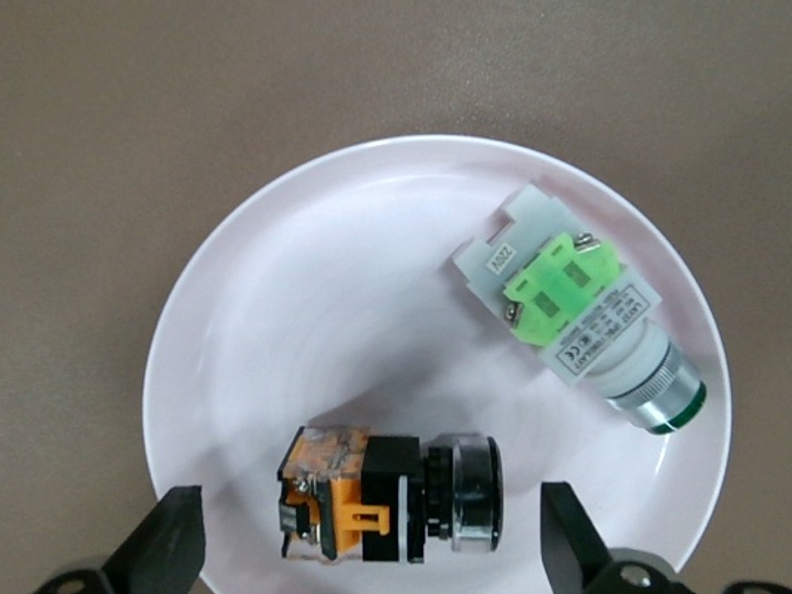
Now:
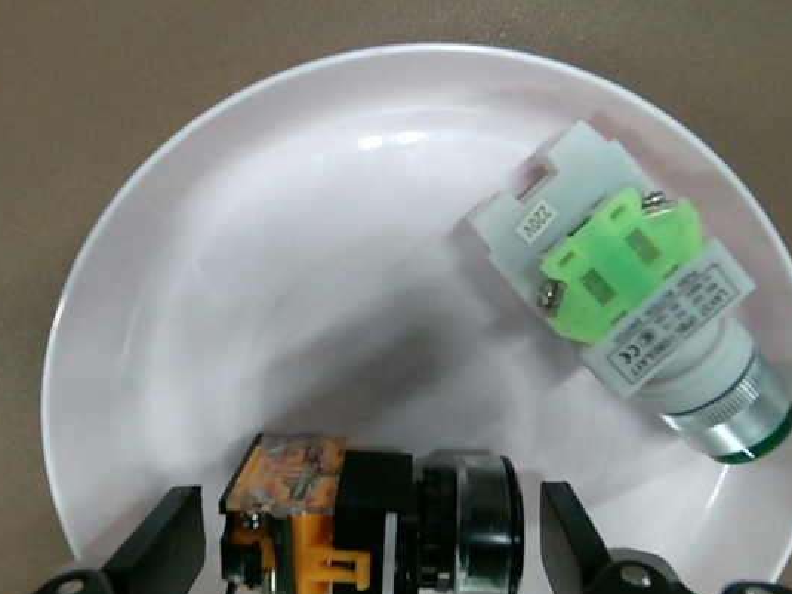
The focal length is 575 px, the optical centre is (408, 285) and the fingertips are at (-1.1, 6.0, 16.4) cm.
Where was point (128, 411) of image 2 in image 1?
[203, 412]
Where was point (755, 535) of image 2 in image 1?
[691, 490]
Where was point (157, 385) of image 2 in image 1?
[224, 392]
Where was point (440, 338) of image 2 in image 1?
[438, 348]
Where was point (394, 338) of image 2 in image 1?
[402, 349]
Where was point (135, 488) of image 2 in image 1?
[212, 468]
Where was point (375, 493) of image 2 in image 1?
[391, 463]
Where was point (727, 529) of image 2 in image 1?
[671, 488]
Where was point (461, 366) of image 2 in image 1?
[455, 369]
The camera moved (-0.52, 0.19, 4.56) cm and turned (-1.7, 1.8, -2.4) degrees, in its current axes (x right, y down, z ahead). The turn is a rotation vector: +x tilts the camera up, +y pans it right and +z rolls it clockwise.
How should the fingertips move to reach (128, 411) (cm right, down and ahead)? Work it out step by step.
Same point in image 1: (203, 412)
Lens distortion: small
With the camera's turn undone = (203, 412) rotated by (1.7, -1.8, 2.4) degrees = (179, 387)
Shift in x = 179 − 128 = 51 px
Pixels from centre = 179 − 408 = -229 px
Depth = (focal length × move right − pixels from centre × move ahead) ÷ shift = (575 × (-0.52) − (-229) × 4.56) ÷ 51 = (-299 − (-1044.24)) ÷ 51 = 745.24 ÷ 51 = 14.6 cm
Right of the camera = (x − centre x) × depth ÷ focal length = (128 − 408) × 14.6 ÷ 575 = -7.1 cm
Down from the camera = (y − centre y) × depth ÷ focal length = (411 − 285) × 14.6 ÷ 575 = 3.2 cm
From the fingertips = (right, down, depth) − fingertips = (-7.1, 3.2, 14.6) − (-1.1, 6.0, 16.4) = (-6.0, -2.8, -1.8) cm
Between the fingers? no
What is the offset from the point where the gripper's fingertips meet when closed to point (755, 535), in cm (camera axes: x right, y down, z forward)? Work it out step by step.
Same point in image 1: (691, 490)
Lens distortion: small
With the camera's turn undone = (691, 490) rotated by (1.7, -1.8, 2.4) degrees = (658, 479)
Shift in x = 658 − 755 = -97 px
Pixels from centre = 658 − 408 = 250 px
Depth = (focal length × move right − pixels from centre × move ahead) ÷ shift = (575 × (-0.52) − 250 × 4.56) ÷ (-97) = (-299 − 1140) ÷ (-97) = -1439 ÷ (-97) = 14.8 cm
Right of the camera ≈ 9.1 cm
Down from the camera ≈ 6.5 cm
From the fingertips = (right, down, depth) − fingertips = (9.1, 6.5, 14.8) − (-1.1, 6.0, 16.4) = (10.2, 0.5, -1.6) cm
Between the fingers? no
